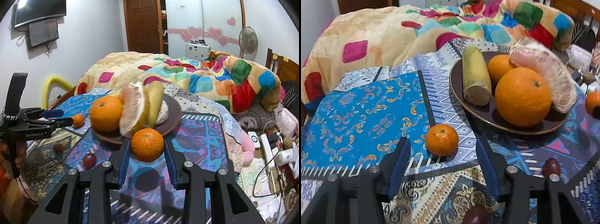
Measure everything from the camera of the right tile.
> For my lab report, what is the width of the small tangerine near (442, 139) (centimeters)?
Approx. 3.3cm
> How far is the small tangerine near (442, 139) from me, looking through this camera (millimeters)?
Approx. 137mm
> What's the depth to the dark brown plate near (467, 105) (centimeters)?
Approx. 17.6cm
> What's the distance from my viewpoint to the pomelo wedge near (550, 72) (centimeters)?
Approx. 14.9cm
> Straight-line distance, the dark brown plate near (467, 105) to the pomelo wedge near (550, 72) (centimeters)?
Approx. 11.5cm
